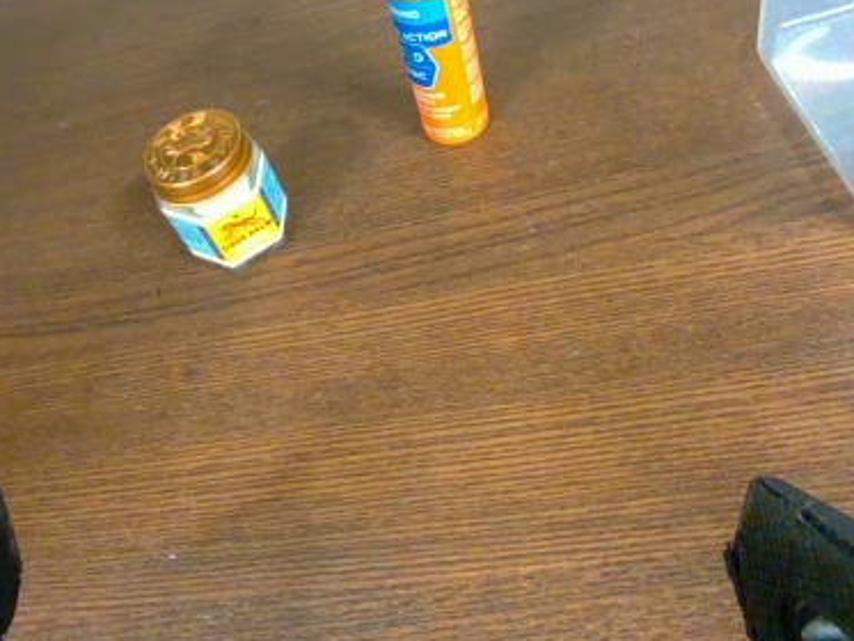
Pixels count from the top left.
With the small jar as the goal, is the required motion of the container at x=438, y=72 to the left or to the right in the image?
A. left
B. right
A.
which vertical way in the frame should the gripper move to line up with the container at x=438, y=72?
A. down
B. up
B.
Picture-wise, is the small jar up or down from the container at x=438, y=72?
A. up
B. down
B.
